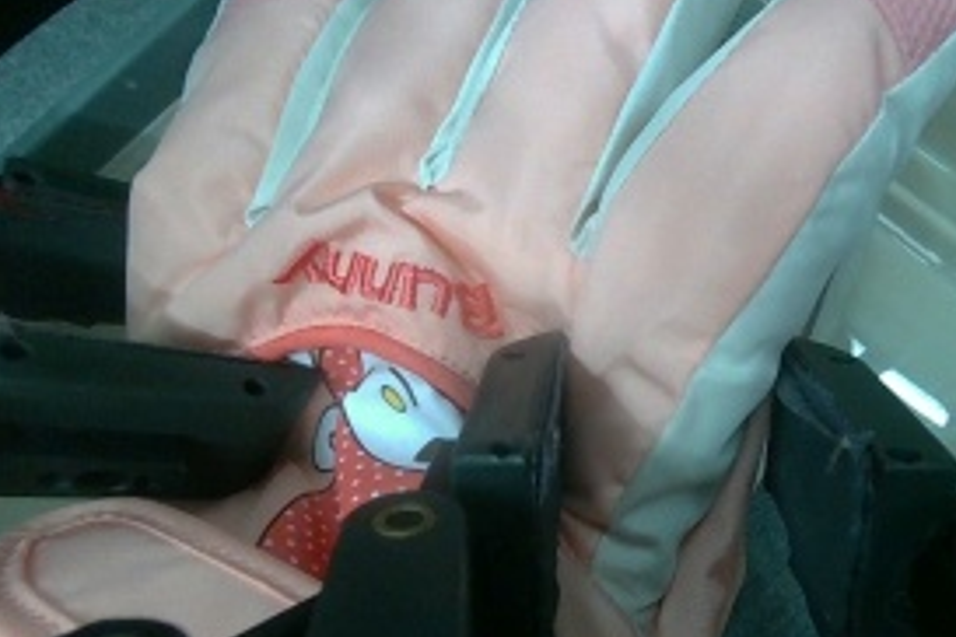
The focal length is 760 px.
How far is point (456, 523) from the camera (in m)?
0.067
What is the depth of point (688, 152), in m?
0.092
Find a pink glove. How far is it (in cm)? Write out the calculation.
Position in the image: (488, 152)
Edge pixels: (164, 141), (773, 380)
Size in pixels = √((773 − 164)² + (380 − 141)²) = 654 px
True size ≈ 8.6 cm
Depth = focal length × true size / size in pixels = 760 × 8.6 / 654 = 10.0 cm
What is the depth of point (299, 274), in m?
0.100
